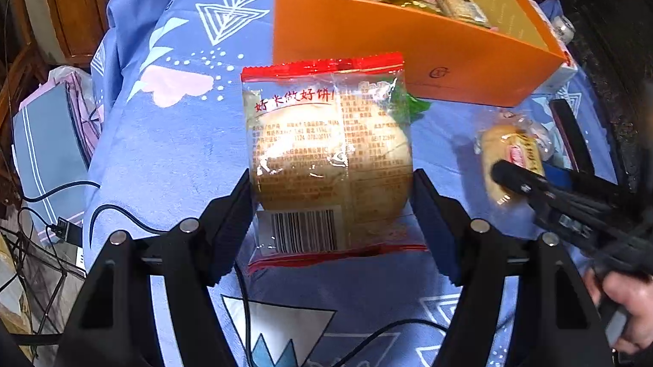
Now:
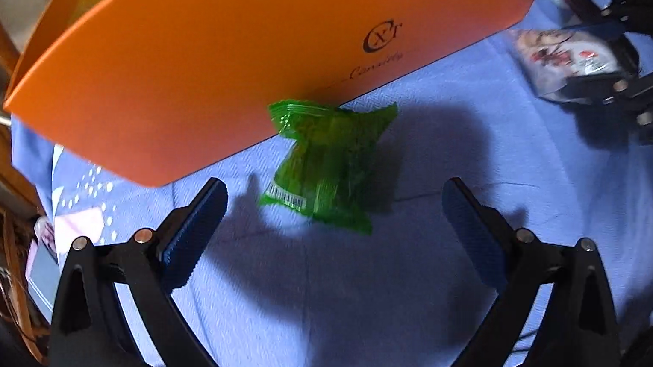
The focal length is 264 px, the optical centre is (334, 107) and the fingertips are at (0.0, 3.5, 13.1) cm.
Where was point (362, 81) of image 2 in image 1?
[420, 89]
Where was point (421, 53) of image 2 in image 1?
[453, 92]
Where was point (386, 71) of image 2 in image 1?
[432, 91]
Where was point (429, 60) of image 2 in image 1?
[452, 98]
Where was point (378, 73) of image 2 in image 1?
[428, 89]
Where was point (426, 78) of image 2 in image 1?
[447, 107]
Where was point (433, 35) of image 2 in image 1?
[460, 85]
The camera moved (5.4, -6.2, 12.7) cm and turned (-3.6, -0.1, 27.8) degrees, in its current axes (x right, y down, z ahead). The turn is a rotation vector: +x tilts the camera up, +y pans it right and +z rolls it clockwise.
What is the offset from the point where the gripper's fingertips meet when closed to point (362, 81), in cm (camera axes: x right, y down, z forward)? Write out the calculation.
Same point in image 1: (420, 89)
Lens distortion: too large to triangulate
Depth ≈ 14.5 cm
Right of the camera = (x - centre x) · depth / focal length = (362 - 334) · 14.5 / 264 = 1.5 cm
Down from the camera = (y - centre y) · depth / focal length = (81 - 107) · 14.5 / 264 = -1.4 cm
From the fingertips = (right, down, depth) - fingertips = (1.5, -1.4, 14.5) - (0.0, 3.5, 13.1) = (1.5, -4.9, 1.4) cm
If I closed now, would that point be between the fingertips? no
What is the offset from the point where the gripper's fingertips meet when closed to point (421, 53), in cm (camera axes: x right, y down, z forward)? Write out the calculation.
Same point in image 1: (453, 92)
Lens distortion: too large to triangulate
Depth ≈ 15.1 cm
Right of the camera ≈ 5.2 cm
Down from the camera ≈ -3.3 cm
From the fingertips = (right, down, depth) - fingertips = (5.2, -3.3, 15.1) - (0.0, 3.5, 13.1) = (5.2, -6.8, 2.0) cm
If I closed now, would that point be between the fingertips? no
